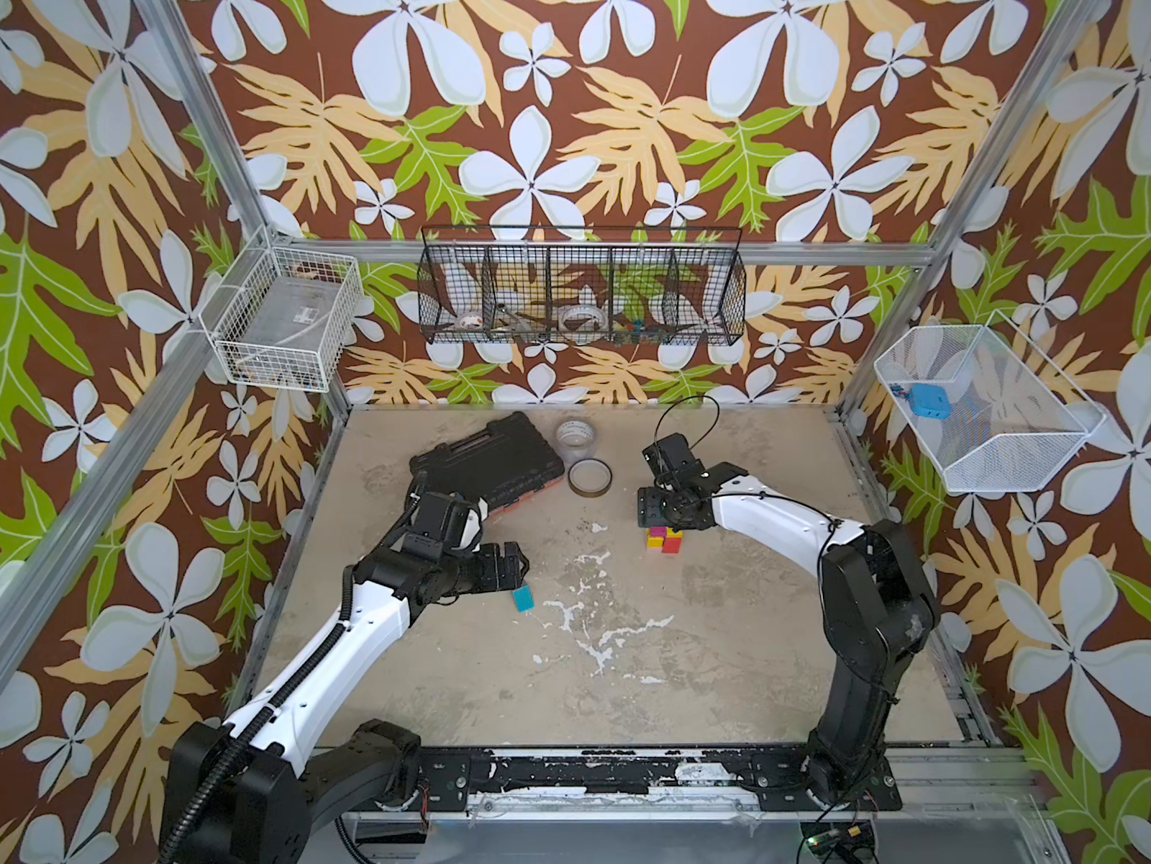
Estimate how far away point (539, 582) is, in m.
0.953
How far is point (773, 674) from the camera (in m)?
0.858
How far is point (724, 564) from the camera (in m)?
0.984
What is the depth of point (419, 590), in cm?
57.5
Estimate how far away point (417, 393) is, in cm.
124.3
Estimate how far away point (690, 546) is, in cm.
100.2
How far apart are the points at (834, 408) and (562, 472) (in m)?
0.693
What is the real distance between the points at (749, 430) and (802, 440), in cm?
11.5
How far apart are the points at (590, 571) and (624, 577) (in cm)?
6.3
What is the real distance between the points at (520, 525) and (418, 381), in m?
0.439
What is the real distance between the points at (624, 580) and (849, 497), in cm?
51.0
